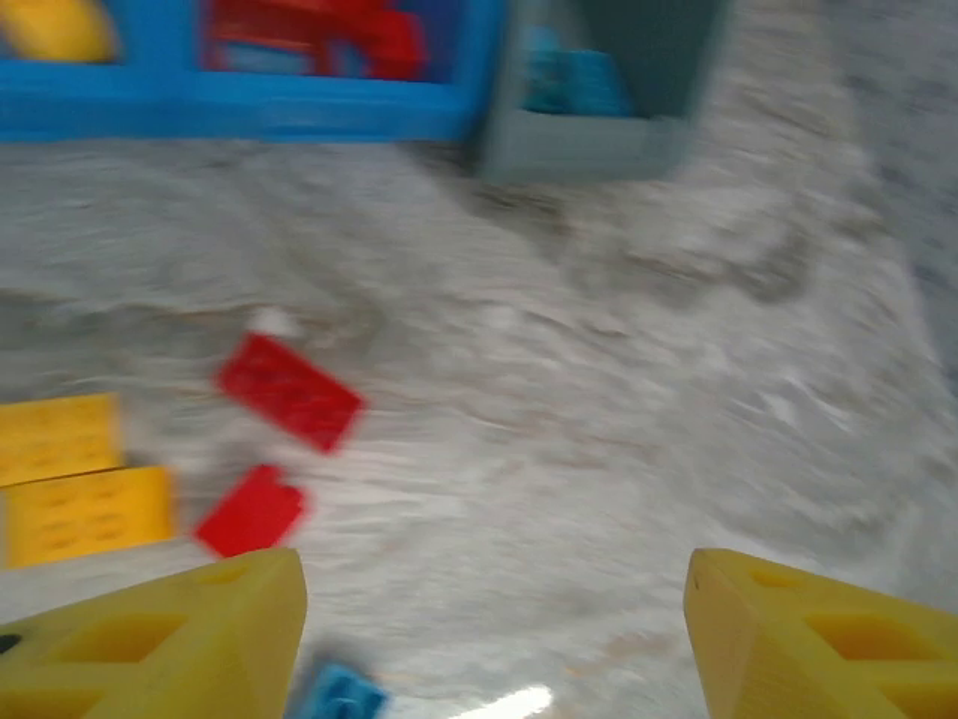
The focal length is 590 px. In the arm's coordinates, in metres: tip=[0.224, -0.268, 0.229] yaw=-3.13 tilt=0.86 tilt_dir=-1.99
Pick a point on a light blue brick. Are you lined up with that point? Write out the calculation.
Light blue brick: at (337, 697)
Going straight down, the gripper lands at: (298, 559)
Gap right in the image ≈ 0.018 m
Gap up in the image ≈ -0.056 m
Image right, in the arm's axes = (cos(yaw), sin(yaw)) = (cos(-3.13), sin(-3.13)) = (-1.000, -0.012)
Image up, in the arm's axes = (-sin(yaw), cos(yaw)) = (0.012, -1.000)
Move = gap right * image right + gap up * image up = 0.018 * (-1.000, -0.012) + (-0.056) * (0.012, -1.000) = (-0.019, 0.056) m
Target = tip + move = (0.224, -0.268) + (-0.019, 0.056) = (0.205, -0.212) m
Distance to move = sqrt((-0.019)^2 + 0.056^2) = 0.059 m
Lined up (within 0.02 m)? 0.059 >= 0.02, so no
